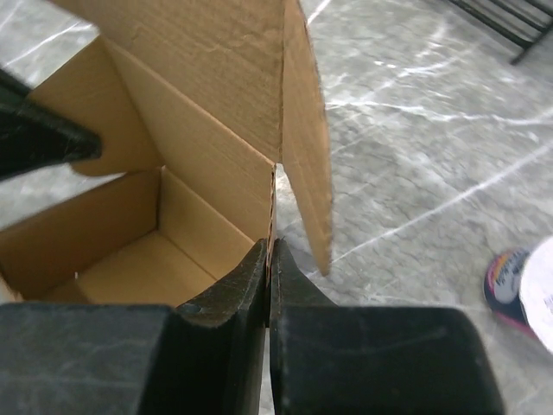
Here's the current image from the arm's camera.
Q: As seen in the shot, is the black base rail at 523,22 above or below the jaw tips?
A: In the shot, the black base rail at 523,22 is above the jaw tips.
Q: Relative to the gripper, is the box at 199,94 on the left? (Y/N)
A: Y
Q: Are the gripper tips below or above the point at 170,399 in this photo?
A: In the photo, the gripper tips are above the point at 170,399.
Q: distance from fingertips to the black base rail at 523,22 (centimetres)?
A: I estimate 28.8 cm.
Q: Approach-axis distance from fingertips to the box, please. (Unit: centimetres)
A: Approximately 3.2 cm.
